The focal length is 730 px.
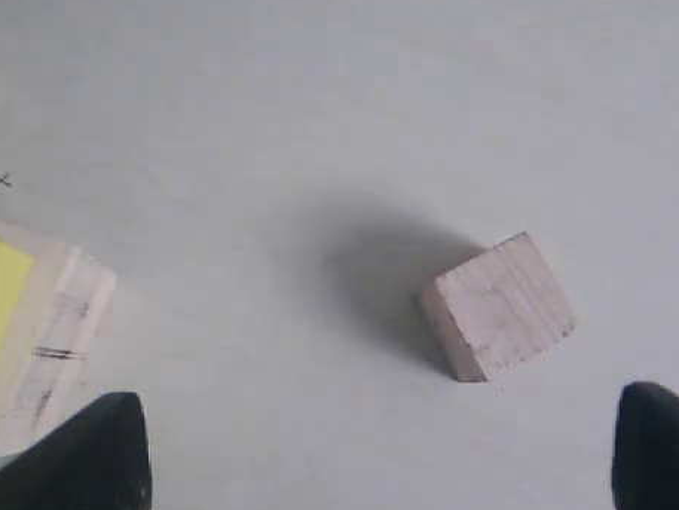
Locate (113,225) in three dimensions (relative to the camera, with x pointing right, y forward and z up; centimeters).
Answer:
(-10.9, 36.0, 1.5)

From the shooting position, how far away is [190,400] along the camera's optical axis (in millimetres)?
348

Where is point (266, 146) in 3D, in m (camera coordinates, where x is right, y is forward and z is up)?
(-0.037, 0.375, 0.056)

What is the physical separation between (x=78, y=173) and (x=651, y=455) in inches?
12.50

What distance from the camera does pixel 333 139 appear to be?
38.0 centimetres

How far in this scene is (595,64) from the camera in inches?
15.89

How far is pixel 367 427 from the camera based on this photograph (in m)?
0.35

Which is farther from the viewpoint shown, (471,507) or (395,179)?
(395,179)

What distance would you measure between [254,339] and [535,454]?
0.485 ft

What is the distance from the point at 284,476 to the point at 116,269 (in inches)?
4.95

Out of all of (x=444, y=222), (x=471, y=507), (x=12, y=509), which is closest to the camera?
(x=12, y=509)

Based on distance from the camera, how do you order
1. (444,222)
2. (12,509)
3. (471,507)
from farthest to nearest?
1. (444,222)
2. (471,507)
3. (12,509)

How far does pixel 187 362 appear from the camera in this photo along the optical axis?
13.83 inches

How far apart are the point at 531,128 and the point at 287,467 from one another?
0.22m

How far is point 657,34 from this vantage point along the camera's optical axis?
0.41 m

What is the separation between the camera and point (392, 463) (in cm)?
35.2

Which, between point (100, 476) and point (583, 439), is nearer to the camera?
point (100, 476)

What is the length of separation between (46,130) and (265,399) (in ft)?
0.55

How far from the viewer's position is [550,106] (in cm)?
39.6

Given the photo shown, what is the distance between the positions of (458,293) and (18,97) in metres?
0.23

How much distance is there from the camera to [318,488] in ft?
1.14

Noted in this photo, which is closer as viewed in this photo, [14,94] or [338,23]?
[14,94]

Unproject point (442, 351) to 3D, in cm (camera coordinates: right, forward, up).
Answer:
(5.1, 36.2, -4.8)
